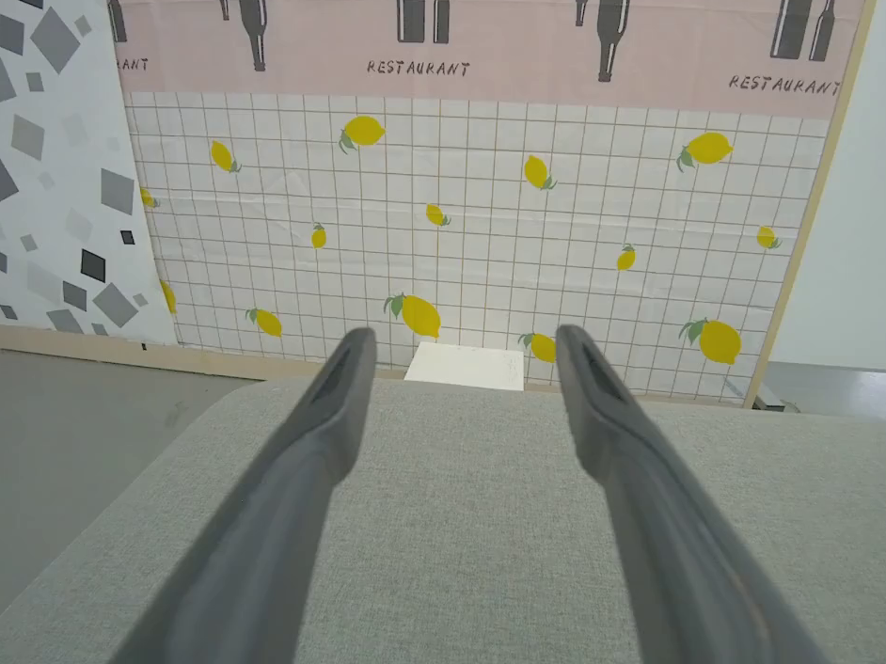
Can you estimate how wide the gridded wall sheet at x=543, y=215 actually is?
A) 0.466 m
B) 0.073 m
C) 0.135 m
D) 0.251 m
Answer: A
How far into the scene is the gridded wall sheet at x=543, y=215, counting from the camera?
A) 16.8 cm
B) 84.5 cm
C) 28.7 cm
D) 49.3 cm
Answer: B
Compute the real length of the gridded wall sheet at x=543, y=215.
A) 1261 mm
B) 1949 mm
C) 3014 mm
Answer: A
